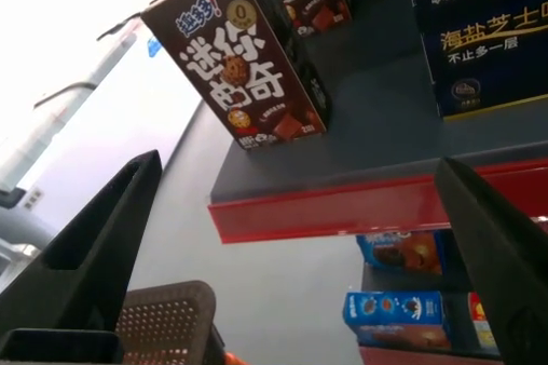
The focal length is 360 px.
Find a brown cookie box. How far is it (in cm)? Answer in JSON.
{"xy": [220, 27], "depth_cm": 24.7}
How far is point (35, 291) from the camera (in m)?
0.075
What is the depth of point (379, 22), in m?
0.376
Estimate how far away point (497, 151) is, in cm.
21.3
